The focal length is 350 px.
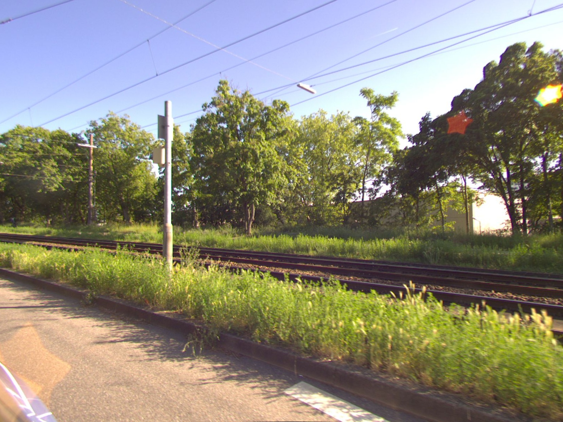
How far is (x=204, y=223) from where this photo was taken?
39.9 metres

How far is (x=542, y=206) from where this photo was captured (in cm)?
2015

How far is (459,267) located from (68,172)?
48.3 meters

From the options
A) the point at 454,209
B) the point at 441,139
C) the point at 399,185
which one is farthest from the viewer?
the point at 454,209

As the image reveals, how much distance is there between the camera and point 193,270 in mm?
10505

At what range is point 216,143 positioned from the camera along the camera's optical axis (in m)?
23.2

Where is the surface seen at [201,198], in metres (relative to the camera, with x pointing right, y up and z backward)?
(-6.37, 0.94, -28.43)

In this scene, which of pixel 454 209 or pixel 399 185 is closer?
pixel 399 185

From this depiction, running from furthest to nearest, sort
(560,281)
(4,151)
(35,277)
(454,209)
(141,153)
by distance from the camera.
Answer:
(4,151) > (141,153) > (454,209) > (35,277) > (560,281)

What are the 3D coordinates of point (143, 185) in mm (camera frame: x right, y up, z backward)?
(-20108, 3569, -52112)

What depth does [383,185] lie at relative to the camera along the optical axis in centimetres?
2997

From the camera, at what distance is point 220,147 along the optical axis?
74.9ft

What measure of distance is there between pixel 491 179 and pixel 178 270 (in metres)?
20.8

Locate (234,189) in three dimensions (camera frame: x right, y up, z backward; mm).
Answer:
(-3429, 1553, -26056)

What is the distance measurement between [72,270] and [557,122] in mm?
20682

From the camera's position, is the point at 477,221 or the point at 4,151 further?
the point at 4,151

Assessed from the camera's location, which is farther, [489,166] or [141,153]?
[141,153]

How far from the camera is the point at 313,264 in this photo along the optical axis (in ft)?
40.2

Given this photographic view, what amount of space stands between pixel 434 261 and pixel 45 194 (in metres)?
52.5

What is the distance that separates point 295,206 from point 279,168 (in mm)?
15087

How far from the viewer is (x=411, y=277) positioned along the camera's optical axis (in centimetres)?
938

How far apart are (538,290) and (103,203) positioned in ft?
157

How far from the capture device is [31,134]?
61.3m
